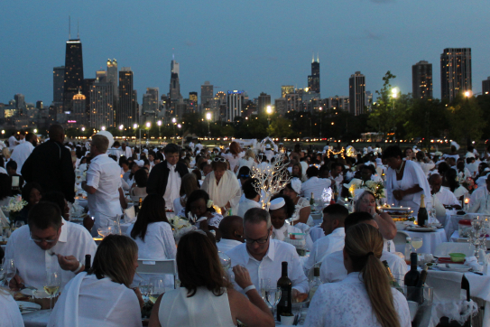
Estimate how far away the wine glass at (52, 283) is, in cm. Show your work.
Opposite edges: (55, 270), (50, 299)
True size ≈ 20.9 cm
Size in the image = √((55 - 50)² + (299 - 270)²) = 29 px
Focal length ≈ 650 px
Distance from the camera = focal length × true size / size in the image = 650 × 20.9 / 29 = 468.4 cm
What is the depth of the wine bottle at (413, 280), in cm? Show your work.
Opposite edges: (411, 252), (418, 303)
True size ≈ 34.3 cm
Size in the image = √((418 - 411)² + (303 - 252)²) = 51 px
Distance from the camera = focal length × true size / size in the image = 650 × 34.3 / 51 = 437.2 cm
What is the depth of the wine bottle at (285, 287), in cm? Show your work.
Opposite edges: (282, 261), (280, 320)
True size ≈ 37.1 cm
Size in the image = √((282 - 280)² + (320 - 261)²) = 59 px
Distance from the camera = focal length × true size / size in the image = 650 × 37.1 / 59 = 408.7 cm
